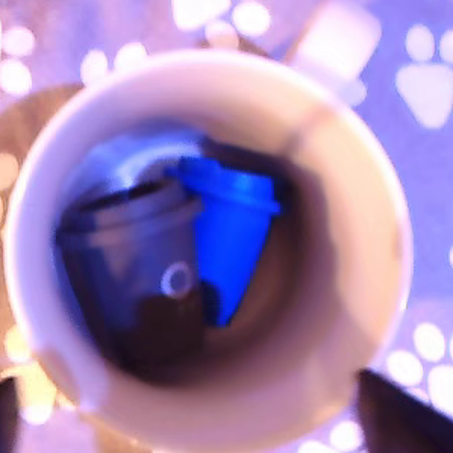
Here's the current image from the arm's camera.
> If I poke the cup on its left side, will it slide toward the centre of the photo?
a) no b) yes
a
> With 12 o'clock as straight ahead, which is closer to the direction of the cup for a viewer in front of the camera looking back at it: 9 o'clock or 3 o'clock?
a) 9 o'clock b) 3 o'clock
a
